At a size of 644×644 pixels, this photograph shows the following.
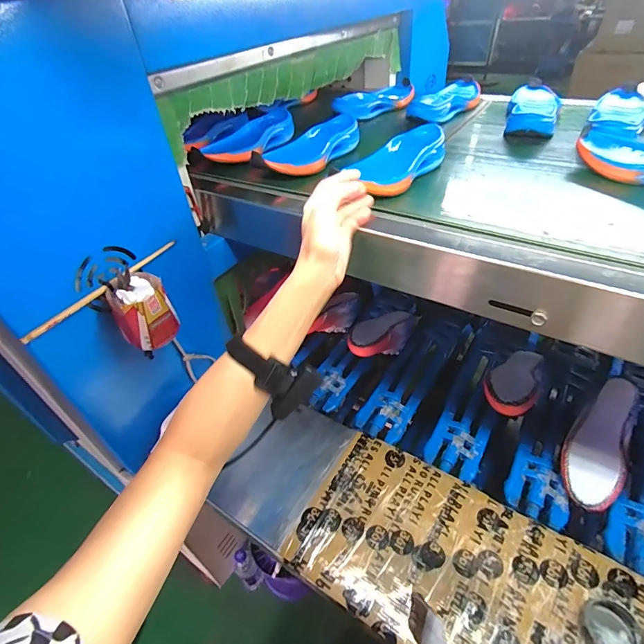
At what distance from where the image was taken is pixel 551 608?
484 millimetres

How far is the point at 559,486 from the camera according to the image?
0.628 meters

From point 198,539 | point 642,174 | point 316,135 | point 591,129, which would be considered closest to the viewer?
point 642,174

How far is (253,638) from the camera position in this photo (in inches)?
42.22

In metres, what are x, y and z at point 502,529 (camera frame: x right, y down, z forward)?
(0.261, 0.300, 0.555)

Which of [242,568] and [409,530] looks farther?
[242,568]

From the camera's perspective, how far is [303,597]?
1098 mm

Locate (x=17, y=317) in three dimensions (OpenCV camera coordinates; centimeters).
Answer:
(-48.5, -0.7, 61.2)

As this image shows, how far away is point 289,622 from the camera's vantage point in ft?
3.550

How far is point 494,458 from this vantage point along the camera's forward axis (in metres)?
0.866

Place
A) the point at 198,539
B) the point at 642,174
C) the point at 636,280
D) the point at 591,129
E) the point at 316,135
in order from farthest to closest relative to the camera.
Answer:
the point at 198,539, the point at 316,135, the point at 591,129, the point at 642,174, the point at 636,280

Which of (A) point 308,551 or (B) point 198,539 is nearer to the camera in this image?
(A) point 308,551

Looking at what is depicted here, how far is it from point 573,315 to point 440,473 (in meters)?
0.378

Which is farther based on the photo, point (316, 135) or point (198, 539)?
point (198, 539)

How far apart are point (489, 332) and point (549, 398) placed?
0.194 m

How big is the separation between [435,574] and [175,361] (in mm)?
513

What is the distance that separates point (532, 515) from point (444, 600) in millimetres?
207

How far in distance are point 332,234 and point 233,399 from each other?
0.198 meters

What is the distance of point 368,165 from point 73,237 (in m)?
0.486

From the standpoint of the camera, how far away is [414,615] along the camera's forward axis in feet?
1.263

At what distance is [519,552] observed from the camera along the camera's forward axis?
0.533 m

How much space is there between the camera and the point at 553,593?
49.5cm

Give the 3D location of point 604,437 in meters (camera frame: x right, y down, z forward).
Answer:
(0.456, 0.187, 0.620)
